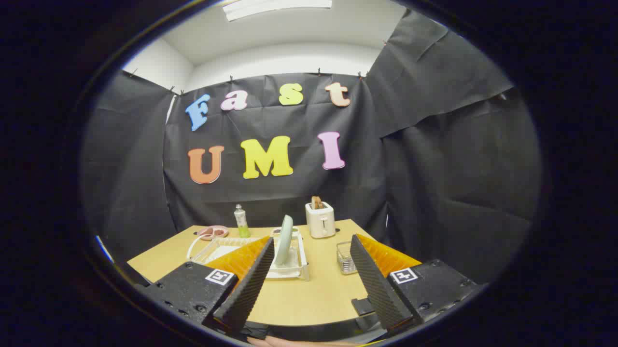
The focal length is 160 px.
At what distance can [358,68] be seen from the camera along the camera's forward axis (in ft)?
3.678

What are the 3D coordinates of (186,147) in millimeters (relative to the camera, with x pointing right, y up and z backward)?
(-996, 268, -890)

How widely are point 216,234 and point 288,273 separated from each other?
567mm

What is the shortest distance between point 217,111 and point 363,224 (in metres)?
1.522

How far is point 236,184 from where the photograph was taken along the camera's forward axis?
0.983 metres

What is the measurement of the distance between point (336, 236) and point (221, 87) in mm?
1549

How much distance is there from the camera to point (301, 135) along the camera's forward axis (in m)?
1.065

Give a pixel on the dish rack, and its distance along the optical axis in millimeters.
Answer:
(302, 260), 410 millimeters

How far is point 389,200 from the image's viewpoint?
105.8 centimetres

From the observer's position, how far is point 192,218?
2.867 feet

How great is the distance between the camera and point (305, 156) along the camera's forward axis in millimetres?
1063

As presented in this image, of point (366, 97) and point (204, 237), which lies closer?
point (204, 237)

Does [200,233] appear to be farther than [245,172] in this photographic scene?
No

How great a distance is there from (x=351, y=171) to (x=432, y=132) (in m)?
0.662

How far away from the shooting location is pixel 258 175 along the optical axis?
3.310 feet

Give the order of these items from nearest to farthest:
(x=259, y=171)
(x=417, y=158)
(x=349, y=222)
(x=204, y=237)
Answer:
(x=204, y=237), (x=417, y=158), (x=349, y=222), (x=259, y=171)

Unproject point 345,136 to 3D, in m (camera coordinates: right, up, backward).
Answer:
(0.235, 0.339, -1.077)

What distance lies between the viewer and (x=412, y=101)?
648 mm
